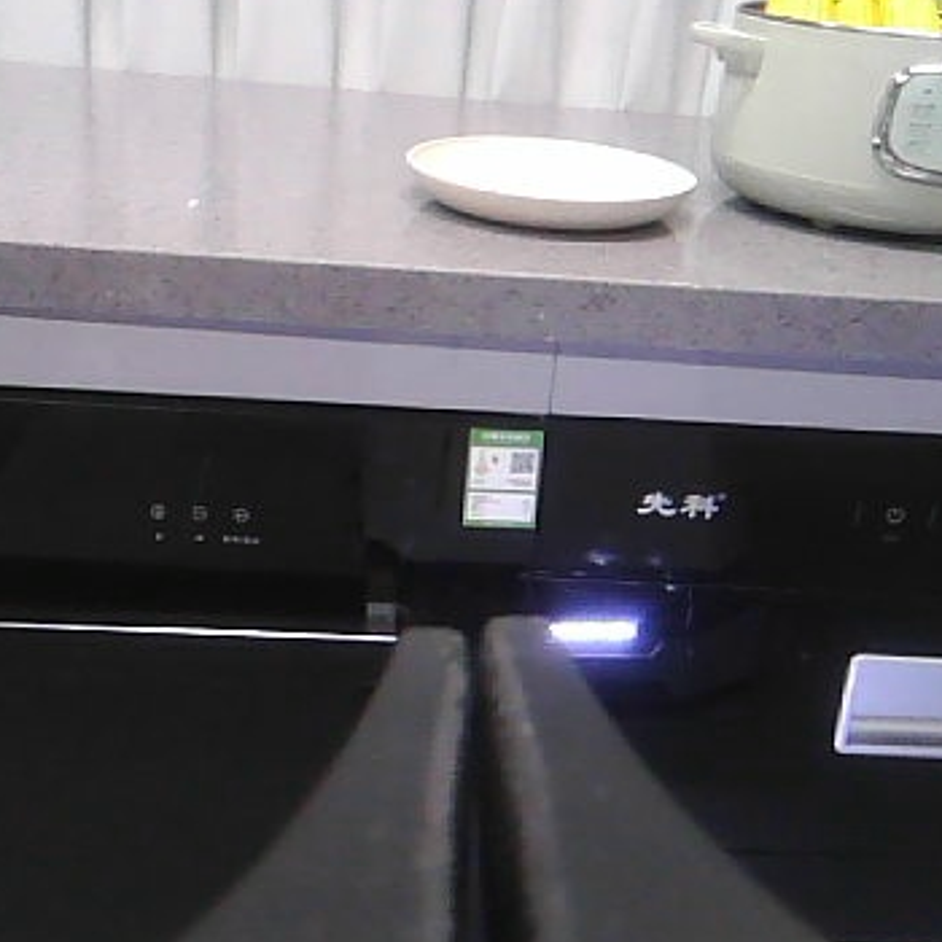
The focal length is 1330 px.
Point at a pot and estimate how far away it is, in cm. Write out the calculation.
Pixel: (873, 127)
Endpoints: (888, 229), (904, 31)
Size in the image = sqrt((904 - 888)^2 + (229 - 31)^2) = 199 px
Actual size: about 12.4 cm
Depth = focal length * actual size / size in the image = 1330 * 12.4 / 199 = 82.9 cm
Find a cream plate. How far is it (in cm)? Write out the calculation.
Pixel: (550, 200)
Endpoints: (417, 176), (691, 190)
Size in the image = sqrt((691 - 417)^2 + (190 - 176)^2) = 274 px
Actual size: about 17.8 cm
Depth = focal length * actual size / size in the image = 1330 * 17.8 / 274 = 86.4 cm
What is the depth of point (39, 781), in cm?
85.5
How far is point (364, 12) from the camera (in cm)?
132.8
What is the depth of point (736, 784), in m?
0.896
